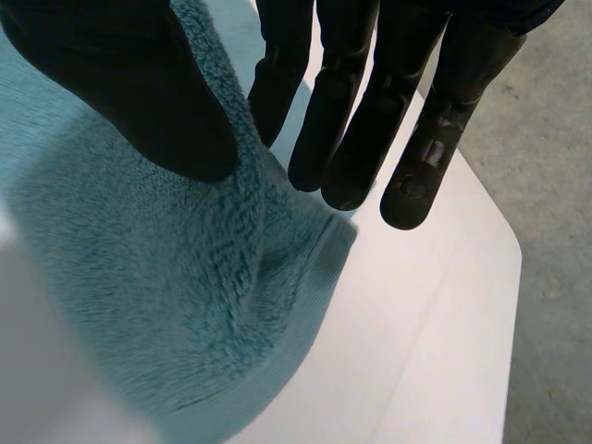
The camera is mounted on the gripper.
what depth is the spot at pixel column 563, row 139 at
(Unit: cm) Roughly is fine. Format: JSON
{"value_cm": 54}
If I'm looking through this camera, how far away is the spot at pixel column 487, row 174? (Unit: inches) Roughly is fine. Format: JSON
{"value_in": 24}
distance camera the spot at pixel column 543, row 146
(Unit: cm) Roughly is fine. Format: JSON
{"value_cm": 55}
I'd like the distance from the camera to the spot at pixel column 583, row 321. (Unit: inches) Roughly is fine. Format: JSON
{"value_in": 24}
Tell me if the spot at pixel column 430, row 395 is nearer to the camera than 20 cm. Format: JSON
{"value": false}
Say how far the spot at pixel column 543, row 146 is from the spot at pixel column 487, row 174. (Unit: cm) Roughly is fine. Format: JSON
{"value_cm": 9}
